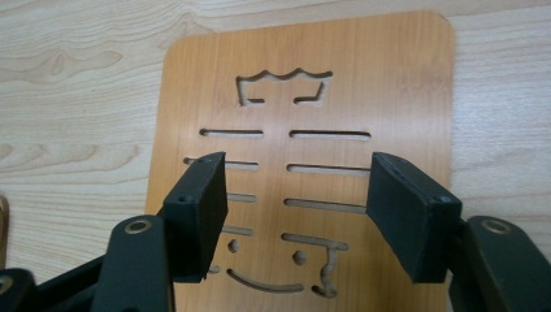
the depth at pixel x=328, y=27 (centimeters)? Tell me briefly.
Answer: The depth is 13.0 cm.
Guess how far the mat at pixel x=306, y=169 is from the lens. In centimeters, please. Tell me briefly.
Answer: 12.6 cm, roughly.
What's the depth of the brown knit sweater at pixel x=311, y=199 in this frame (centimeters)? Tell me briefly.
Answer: This photo doesn't show any brown knit sweater.
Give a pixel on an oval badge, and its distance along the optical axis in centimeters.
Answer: I don't see an oval badge.
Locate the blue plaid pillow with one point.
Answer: I can't find the blue plaid pillow in this picture.
